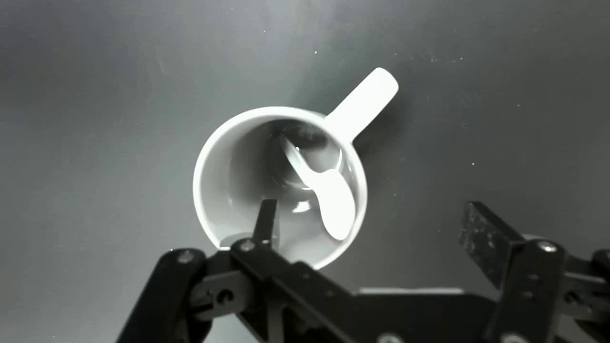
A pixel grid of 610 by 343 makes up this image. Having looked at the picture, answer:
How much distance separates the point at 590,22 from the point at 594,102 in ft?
0.187

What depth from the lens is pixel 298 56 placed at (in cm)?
27.8

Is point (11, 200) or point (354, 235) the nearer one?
point (354, 235)

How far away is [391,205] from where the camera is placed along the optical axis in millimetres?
295

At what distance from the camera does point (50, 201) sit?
1.099 ft

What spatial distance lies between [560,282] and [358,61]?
21.7 centimetres

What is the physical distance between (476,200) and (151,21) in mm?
303

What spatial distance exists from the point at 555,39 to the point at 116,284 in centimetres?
43.2

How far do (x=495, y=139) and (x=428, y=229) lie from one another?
0.090 m

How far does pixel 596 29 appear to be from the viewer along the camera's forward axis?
25.0 cm

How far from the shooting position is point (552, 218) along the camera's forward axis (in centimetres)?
28.2

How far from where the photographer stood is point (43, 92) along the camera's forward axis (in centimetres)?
31.1

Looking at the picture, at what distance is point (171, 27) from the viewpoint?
0.285 metres

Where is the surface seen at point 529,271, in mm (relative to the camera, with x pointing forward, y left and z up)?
(96, -61, -27)

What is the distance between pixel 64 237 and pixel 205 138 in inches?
7.08

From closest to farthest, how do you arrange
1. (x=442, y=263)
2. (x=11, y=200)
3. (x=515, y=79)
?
1. (x=515, y=79)
2. (x=442, y=263)
3. (x=11, y=200)

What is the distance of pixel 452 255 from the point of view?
0.298 meters

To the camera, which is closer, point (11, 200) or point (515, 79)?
point (515, 79)

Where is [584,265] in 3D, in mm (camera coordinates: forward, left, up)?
(115, -91, -30)

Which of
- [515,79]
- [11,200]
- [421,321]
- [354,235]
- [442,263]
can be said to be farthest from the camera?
[11,200]

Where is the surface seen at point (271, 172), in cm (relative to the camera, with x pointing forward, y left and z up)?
(28.2, 2.8, 0.0)

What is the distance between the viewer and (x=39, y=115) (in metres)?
0.317
